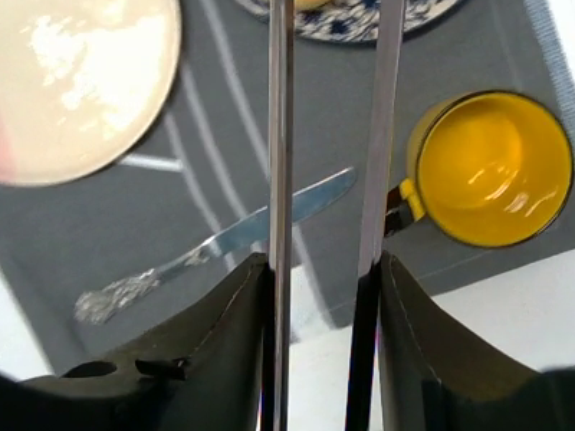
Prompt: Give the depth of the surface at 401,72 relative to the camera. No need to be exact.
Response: 37 centimetres

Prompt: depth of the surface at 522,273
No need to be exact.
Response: 39 centimetres

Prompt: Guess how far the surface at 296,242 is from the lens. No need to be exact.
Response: 40 centimetres

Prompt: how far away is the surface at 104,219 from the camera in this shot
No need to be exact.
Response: 41 centimetres

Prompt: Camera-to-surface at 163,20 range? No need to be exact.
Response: 38 centimetres

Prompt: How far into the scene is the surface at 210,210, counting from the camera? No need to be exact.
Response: 40 centimetres

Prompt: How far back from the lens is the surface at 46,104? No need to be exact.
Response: 40 centimetres

